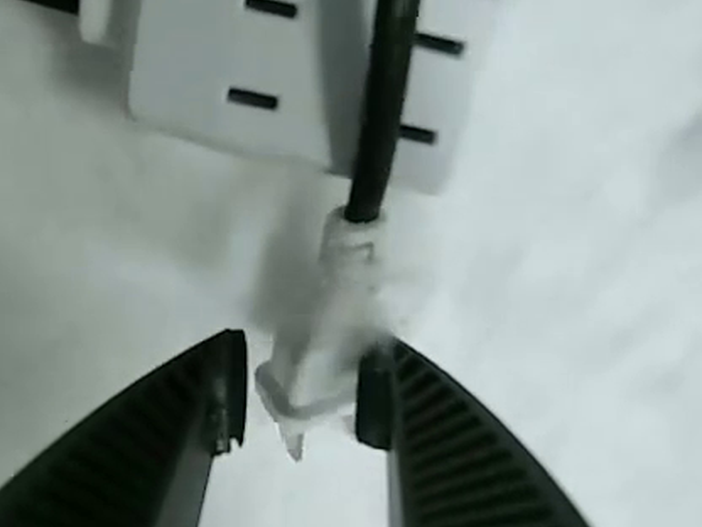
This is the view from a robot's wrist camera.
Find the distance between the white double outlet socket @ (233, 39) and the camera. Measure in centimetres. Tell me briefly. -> Around 9.9 cm.
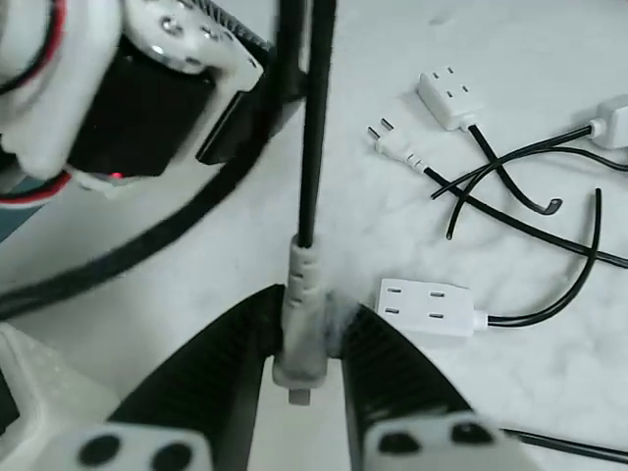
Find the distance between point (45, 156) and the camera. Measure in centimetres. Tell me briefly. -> Around 9.7 cm.
